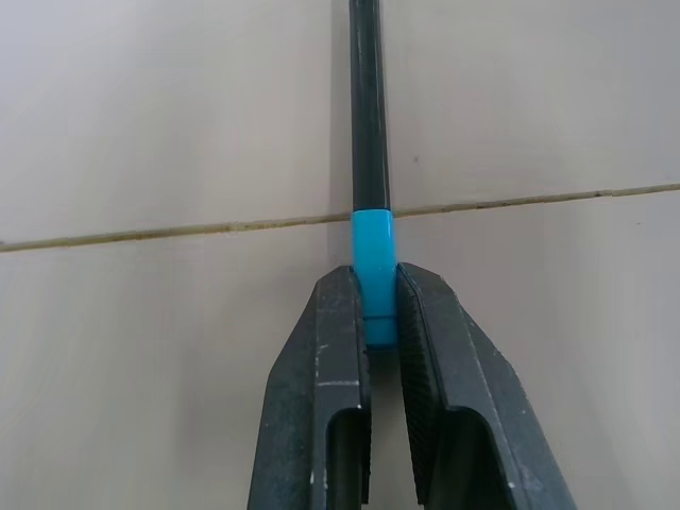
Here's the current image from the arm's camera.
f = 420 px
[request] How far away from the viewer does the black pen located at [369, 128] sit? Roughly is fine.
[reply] 10 centimetres
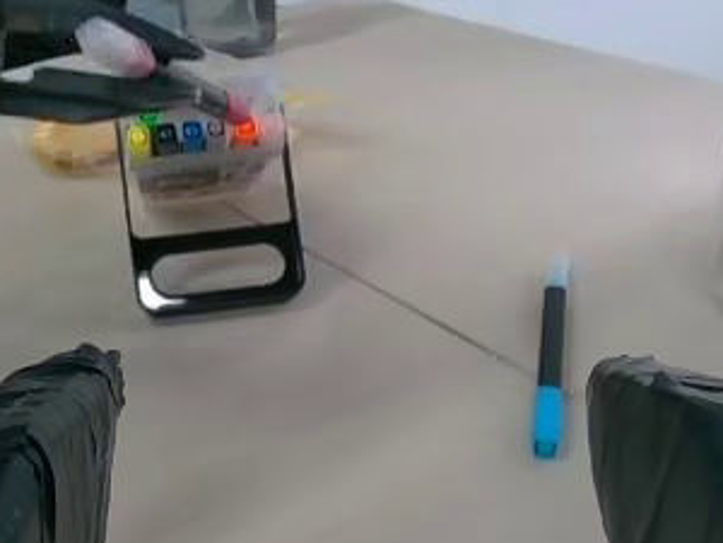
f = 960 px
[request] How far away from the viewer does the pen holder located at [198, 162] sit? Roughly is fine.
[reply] 40 centimetres
